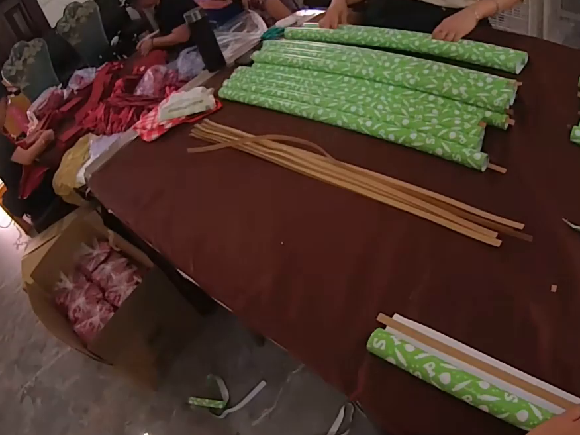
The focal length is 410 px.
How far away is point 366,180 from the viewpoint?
650mm

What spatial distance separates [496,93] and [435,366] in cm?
51.2

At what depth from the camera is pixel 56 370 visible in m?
1.626

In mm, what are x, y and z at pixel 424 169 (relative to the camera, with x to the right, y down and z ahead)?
(216, -80, 630)

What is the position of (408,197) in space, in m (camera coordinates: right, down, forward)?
(0.179, -0.031, 0.600)

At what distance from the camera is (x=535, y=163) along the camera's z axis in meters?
0.565

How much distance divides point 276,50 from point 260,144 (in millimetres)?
356

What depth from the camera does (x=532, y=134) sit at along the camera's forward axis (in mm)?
613

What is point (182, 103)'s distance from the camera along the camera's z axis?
3.333 feet

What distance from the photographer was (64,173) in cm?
171.7

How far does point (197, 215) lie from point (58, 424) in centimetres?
146.3

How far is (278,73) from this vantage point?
3.213ft

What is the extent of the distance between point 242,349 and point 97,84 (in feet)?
5.945

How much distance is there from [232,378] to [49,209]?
1604 mm

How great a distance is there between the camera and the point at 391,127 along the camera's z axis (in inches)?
27.47

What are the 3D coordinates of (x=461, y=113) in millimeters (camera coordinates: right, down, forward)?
(302, -193, 669)

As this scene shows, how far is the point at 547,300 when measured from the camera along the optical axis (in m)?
0.422

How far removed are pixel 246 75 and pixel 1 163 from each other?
1757 millimetres
